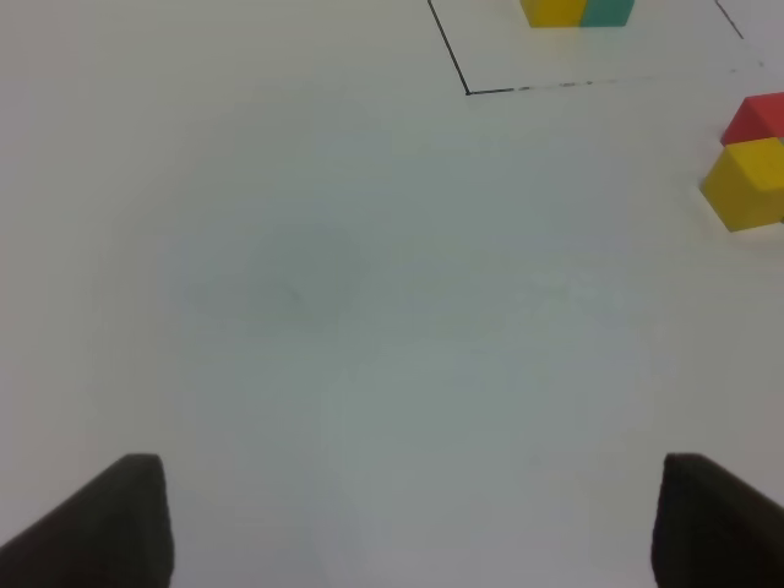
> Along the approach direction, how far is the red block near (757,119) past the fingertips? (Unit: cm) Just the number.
36.9
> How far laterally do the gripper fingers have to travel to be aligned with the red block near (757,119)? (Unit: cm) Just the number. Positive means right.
+22.2
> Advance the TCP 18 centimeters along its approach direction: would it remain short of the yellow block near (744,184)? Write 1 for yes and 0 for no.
1
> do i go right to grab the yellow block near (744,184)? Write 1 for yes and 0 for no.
1
